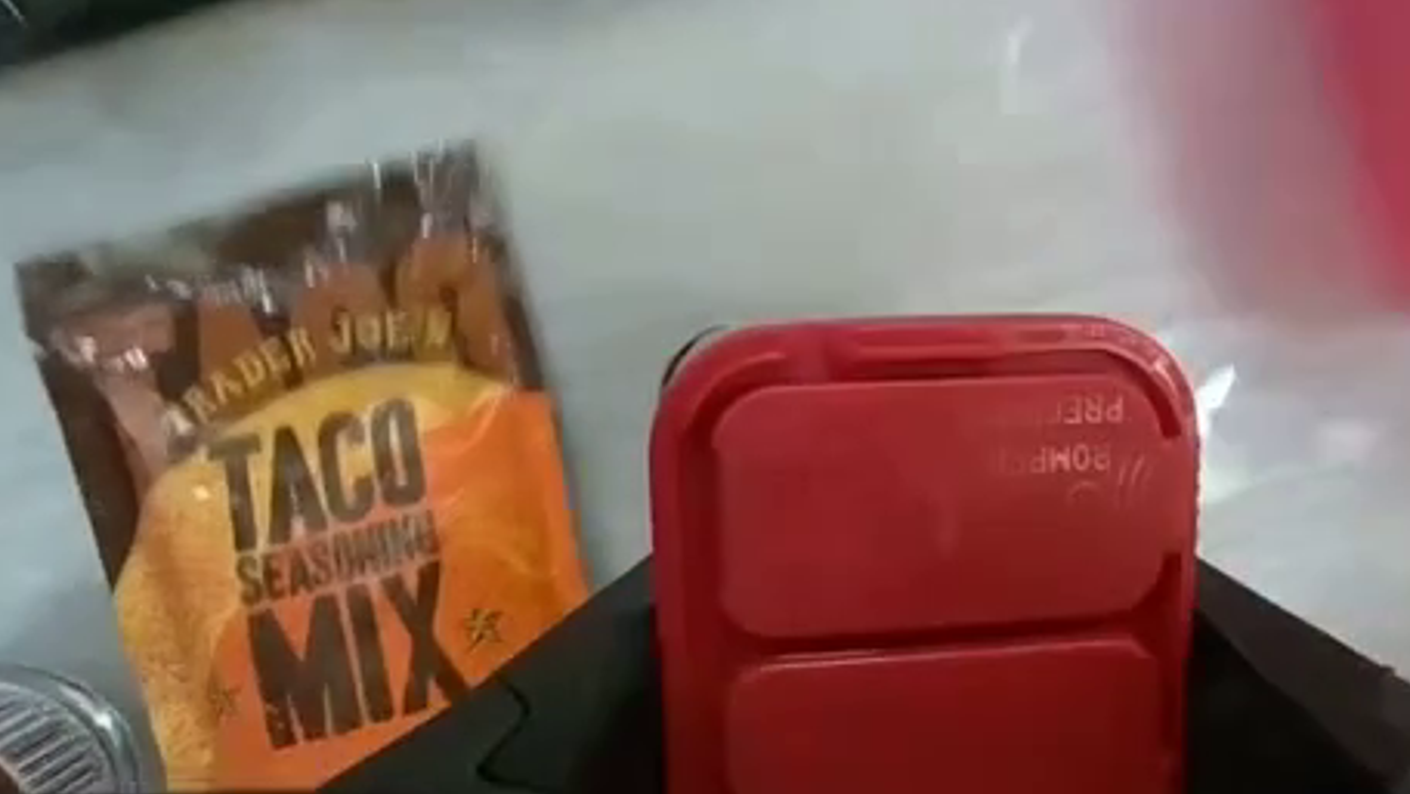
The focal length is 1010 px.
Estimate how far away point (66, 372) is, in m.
0.170
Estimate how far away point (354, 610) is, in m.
0.166
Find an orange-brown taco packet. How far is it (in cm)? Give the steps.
Position in the image: (292, 375)
Endpoints: (100, 543), (550, 418)
Apparent size = √((550 - 100)² + (543 - 418)²) = 467 px
Physical size ≈ 7.8 cm
Depth = focal length · physical size / apparent size = 1010 · 7.8 / 467 = 16.9 cm
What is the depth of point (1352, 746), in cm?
6.6
